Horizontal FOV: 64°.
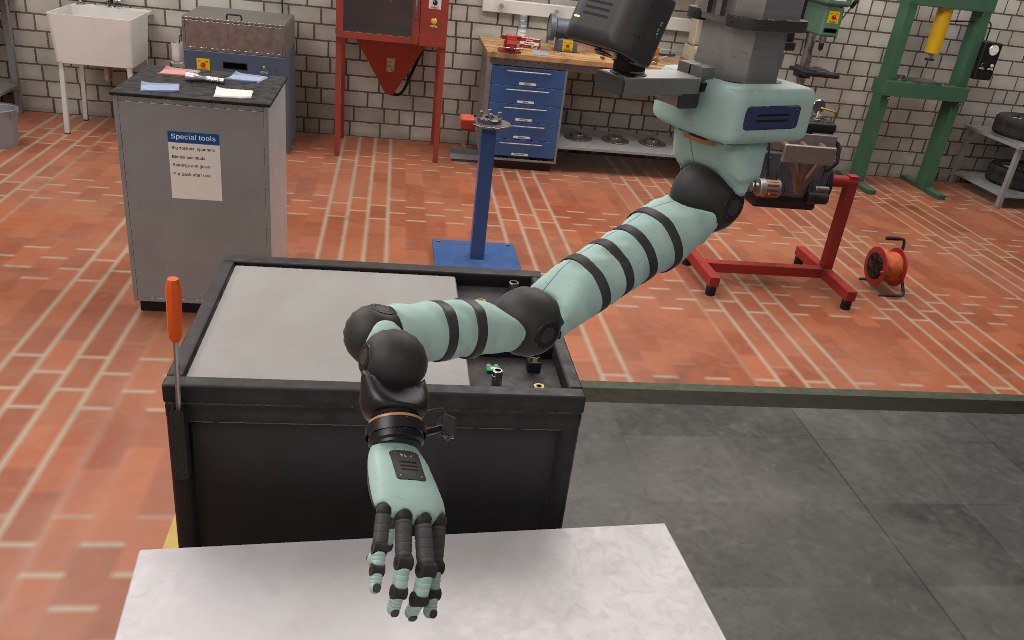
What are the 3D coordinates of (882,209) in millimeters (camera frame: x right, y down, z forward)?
(3018, -900, 6727)

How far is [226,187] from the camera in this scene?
11.865 feet

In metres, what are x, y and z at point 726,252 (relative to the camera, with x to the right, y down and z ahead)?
(1.408, -0.443, 5.420)

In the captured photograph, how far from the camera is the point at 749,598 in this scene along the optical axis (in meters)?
2.61

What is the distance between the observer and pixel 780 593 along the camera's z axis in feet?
8.68

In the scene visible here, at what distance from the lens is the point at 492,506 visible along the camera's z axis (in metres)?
1.70

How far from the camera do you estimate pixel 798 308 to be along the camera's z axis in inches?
185.91

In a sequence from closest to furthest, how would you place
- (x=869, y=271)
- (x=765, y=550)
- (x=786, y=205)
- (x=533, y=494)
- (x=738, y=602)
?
(x=533, y=494)
(x=738, y=602)
(x=765, y=550)
(x=786, y=205)
(x=869, y=271)

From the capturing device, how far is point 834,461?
11.020 ft

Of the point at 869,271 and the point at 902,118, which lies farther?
the point at 902,118

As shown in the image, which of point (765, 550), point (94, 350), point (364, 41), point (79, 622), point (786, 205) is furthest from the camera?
point (364, 41)

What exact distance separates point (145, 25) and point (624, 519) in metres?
5.40

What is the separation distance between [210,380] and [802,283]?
168.60 inches

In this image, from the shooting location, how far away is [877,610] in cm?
262.6

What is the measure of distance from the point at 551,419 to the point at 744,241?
4.38m

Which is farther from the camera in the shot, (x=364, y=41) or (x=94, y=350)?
(x=364, y=41)

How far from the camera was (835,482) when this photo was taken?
322.8 centimetres

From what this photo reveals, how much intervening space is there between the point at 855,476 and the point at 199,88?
3.19m

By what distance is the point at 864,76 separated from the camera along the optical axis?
23.797ft

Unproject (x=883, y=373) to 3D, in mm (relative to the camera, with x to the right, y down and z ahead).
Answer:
(1849, 266, 4110)

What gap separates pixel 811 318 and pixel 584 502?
89.93 inches

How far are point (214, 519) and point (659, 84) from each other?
1183mm

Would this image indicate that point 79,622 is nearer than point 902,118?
Yes
